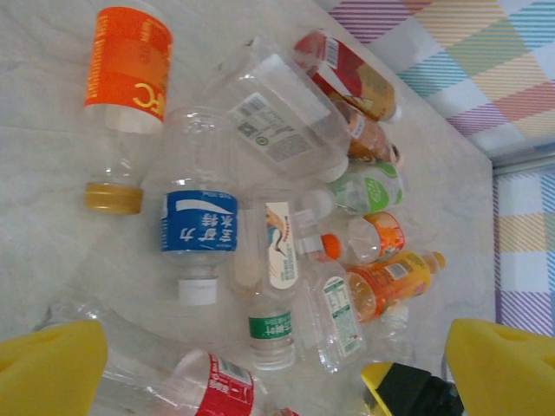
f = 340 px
Taking the bottle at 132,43 as the fixed target, in which direction, right or left, must the white cap at 332,173 travel within the frame?
Answer: Left
Relative to the white cap at 332,173, is the bottle closer to or farther from the camera?
Answer: Closer
Should the white cap at 332,173 go down or up in the frame in order to reach the bottle?
Answer: Up
